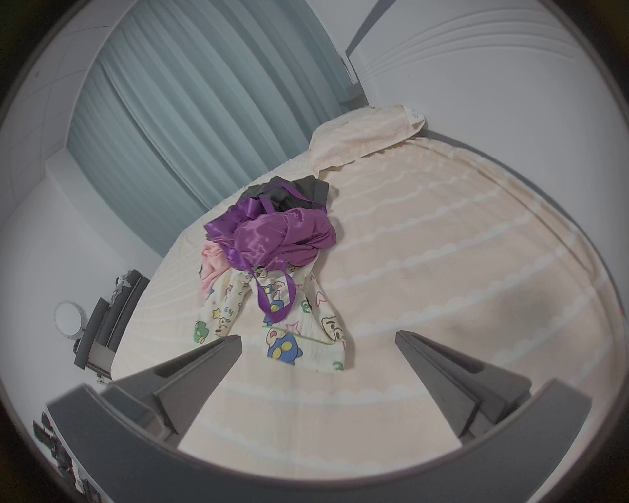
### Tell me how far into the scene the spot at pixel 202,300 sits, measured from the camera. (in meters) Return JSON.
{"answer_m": 0.419}

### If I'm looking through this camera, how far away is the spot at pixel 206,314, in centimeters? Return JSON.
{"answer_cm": 31.8}

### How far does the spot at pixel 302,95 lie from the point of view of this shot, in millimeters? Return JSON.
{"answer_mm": 1006}

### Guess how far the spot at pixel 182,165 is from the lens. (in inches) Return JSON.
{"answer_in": 50.7}

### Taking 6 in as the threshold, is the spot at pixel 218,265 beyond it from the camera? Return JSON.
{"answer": true}

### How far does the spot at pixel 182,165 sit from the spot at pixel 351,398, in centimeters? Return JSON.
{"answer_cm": 201.4}

